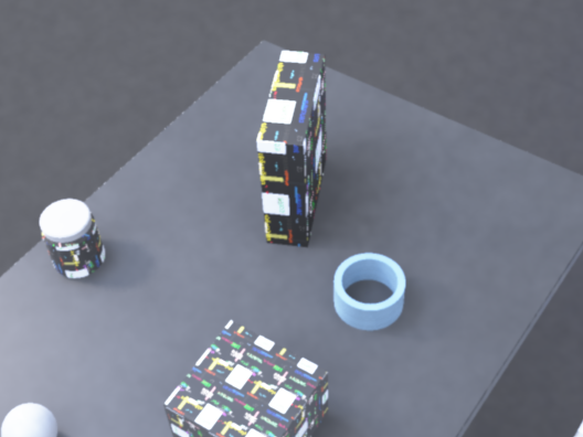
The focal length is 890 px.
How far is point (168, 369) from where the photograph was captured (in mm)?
1183

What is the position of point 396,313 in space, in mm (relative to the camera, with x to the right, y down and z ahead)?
(143, 129, 1209)

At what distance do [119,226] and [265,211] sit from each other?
0.790 feet

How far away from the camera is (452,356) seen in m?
1.178

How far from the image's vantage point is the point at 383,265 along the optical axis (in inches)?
48.40

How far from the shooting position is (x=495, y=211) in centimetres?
133.8

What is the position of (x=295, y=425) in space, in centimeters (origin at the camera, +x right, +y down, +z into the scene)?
(0.5, 24.0, 103.3)

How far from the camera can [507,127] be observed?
2.712 meters

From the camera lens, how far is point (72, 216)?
1.236 metres

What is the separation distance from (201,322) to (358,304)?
0.220 metres

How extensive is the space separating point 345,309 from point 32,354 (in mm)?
428

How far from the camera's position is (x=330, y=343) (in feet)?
3.933

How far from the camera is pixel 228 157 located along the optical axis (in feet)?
4.703

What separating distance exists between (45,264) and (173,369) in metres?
0.274

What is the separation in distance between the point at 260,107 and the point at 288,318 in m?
0.430

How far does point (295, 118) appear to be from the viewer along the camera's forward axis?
1.179m

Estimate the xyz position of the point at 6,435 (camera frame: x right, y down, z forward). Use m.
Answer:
(-0.344, 0.262, 1.069)
